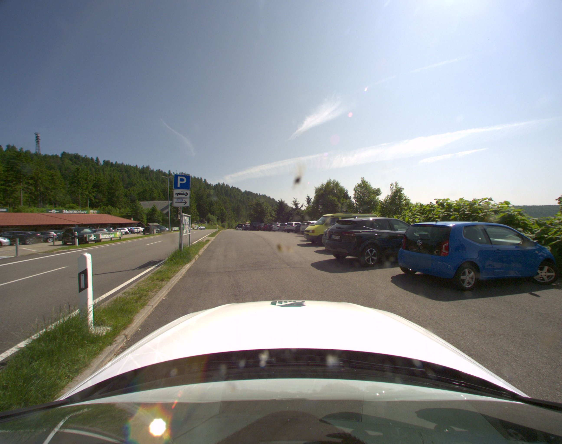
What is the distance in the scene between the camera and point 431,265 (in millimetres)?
4745

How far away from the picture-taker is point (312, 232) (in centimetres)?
1292

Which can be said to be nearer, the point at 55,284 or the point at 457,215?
the point at 55,284

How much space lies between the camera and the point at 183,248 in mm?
12669

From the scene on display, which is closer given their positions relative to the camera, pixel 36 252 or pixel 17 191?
pixel 36 252

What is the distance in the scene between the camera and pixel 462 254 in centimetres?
448

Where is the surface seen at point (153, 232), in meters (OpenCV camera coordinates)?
(-19.99, 1.79, 31.97)

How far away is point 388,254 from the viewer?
7.14 metres

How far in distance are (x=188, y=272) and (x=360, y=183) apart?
107ft

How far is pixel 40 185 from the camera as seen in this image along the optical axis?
3126 inches

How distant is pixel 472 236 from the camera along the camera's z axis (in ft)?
16.3

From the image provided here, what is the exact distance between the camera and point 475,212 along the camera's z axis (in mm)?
8090

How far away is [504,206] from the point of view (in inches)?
311

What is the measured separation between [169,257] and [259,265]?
4.53 meters

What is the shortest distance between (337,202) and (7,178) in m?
98.7

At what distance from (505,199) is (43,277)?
1558 cm

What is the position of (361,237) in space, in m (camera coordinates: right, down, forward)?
(2.42, 0.52, 6.66)

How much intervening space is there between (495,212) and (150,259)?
13.8 metres

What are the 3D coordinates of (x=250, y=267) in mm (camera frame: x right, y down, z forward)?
(-1137, 1543, 7039)

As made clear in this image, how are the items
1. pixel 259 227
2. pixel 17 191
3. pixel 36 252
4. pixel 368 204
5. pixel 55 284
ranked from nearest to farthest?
pixel 55 284, pixel 36 252, pixel 368 204, pixel 259 227, pixel 17 191

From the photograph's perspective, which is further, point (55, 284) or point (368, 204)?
point (368, 204)

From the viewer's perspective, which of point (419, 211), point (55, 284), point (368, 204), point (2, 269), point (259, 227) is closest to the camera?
point (55, 284)

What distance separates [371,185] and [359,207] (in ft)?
13.0
